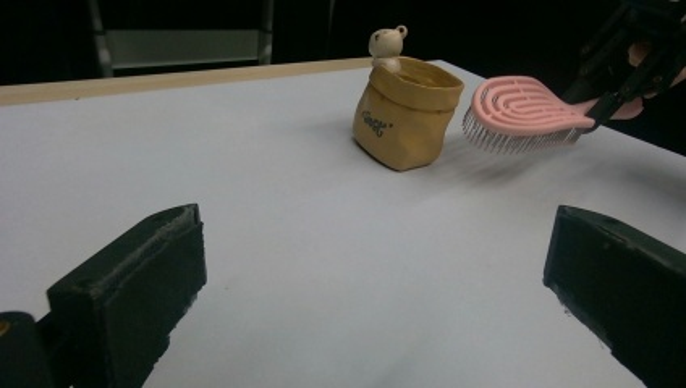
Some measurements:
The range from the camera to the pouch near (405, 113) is 27.6 centimetres.
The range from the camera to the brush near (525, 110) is 29.6 centimetres.
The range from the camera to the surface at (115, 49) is 137.4 centimetres.
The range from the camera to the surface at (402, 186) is 29.1 centimetres.
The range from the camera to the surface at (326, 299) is 18.8 centimetres.
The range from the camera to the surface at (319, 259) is 21.0 centimetres.
